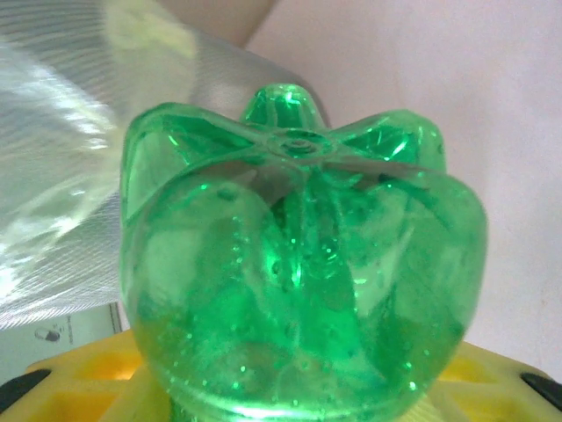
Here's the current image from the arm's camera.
Q: Find the distance between the point at (112, 339) and the camera. Use centimeters. Return JSON.
A: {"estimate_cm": 7.7}
Q: Tell me the distance from the viewpoint to the point at (499, 20). Use centimeters. Return JSON.
A: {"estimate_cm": 21.9}
Q: Which is the far one, the point at (464, 180) or the point at (162, 393)? Return JSON.
A: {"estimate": "point at (464, 180)"}
Q: depth from camera for the point at (523, 155)
Use centimeters. Return JSON.
A: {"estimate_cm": 21.1}
